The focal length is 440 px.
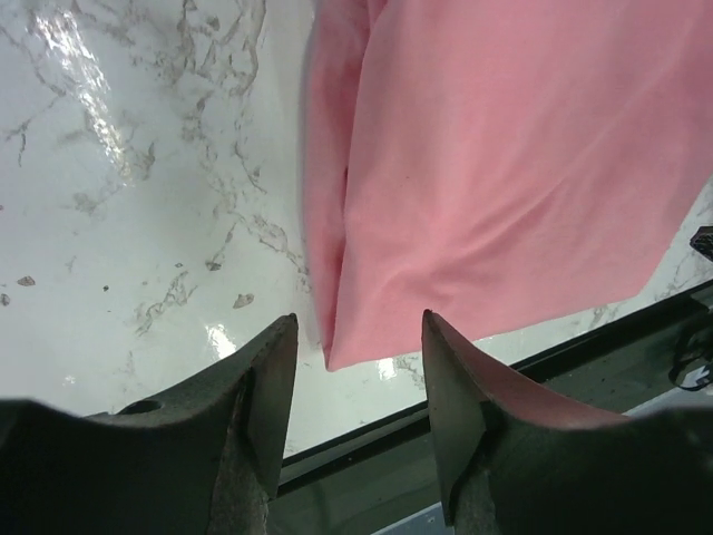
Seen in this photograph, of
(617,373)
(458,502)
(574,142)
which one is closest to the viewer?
(458,502)

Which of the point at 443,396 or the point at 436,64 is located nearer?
the point at 443,396

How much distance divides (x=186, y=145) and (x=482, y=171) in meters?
0.122

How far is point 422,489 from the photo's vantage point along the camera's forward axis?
38.2 centimetres

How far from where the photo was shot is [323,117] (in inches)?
6.82

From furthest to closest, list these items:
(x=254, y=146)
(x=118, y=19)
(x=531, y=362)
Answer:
(x=531, y=362) → (x=254, y=146) → (x=118, y=19)

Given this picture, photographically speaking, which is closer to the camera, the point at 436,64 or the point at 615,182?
the point at 436,64

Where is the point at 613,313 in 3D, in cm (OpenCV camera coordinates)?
(19.8, 3.5, 34.3)

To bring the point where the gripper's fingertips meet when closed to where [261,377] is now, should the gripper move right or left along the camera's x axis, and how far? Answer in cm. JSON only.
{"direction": "left", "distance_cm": 2.1}

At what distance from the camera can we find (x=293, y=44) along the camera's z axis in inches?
6.25

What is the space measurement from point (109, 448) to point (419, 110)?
150 millimetres

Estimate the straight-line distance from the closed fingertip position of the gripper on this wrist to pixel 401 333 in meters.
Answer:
0.086

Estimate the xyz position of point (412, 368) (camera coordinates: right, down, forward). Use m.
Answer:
(0.033, 0.066, 0.290)

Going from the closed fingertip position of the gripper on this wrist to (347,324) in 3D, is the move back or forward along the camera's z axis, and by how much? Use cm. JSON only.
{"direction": "forward", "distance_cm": 6.5}

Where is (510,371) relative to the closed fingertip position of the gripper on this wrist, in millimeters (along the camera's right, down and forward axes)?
(35, 4, -52)

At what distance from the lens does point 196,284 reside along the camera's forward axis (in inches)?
7.83

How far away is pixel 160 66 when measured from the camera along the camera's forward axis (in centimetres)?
14.8

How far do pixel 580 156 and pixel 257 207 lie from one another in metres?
0.155

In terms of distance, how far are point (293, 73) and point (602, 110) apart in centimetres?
14.1

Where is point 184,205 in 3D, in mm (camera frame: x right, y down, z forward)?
(-73, -26, 177)

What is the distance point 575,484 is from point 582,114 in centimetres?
19.0

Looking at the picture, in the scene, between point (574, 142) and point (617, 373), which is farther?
point (617, 373)

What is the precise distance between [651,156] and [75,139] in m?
0.259

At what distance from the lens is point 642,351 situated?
393mm

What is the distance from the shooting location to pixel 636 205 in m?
0.236

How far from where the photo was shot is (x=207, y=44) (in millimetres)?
149

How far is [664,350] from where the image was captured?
40.7 cm
